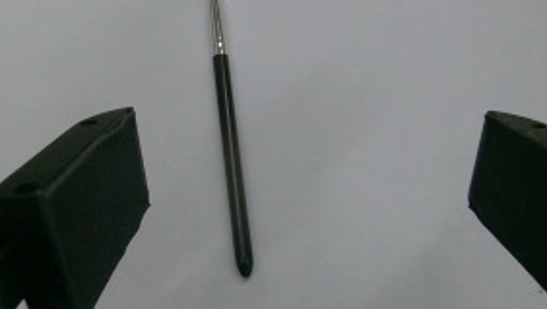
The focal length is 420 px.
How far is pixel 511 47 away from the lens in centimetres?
21.5

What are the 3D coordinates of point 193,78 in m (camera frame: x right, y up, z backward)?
(-0.038, 0.036, -0.203)

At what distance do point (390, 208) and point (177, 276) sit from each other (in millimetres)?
97

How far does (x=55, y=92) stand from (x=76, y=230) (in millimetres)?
146

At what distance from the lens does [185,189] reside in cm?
18.6

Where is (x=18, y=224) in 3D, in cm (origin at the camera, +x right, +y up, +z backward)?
(-4.1, -1.1, -6.9)

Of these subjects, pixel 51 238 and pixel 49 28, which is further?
pixel 49 28

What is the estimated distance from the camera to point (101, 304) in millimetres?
169

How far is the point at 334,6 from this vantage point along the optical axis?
219 mm

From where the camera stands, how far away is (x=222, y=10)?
0.216 meters

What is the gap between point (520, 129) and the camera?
8.7 centimetres

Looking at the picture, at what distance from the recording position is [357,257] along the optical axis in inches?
7.03

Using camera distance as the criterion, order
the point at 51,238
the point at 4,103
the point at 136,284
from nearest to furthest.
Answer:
1. the point at 51,238
2. the point at 136,284
3. the point at 4,103

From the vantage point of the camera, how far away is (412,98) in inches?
8.02

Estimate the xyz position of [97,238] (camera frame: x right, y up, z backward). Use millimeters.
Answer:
(-34, -16, -82)

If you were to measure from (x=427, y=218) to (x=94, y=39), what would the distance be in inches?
7.01

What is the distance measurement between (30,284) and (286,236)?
0.389 feet

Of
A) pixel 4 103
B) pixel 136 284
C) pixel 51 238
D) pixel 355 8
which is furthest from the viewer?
pixel 355 8

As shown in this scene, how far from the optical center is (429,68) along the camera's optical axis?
0.687 feet

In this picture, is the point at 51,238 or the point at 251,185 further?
the point at 251,185

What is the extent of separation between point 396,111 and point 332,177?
46 millimetres

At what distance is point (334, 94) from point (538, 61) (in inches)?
4.29

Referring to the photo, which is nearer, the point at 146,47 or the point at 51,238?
the point at 51,238
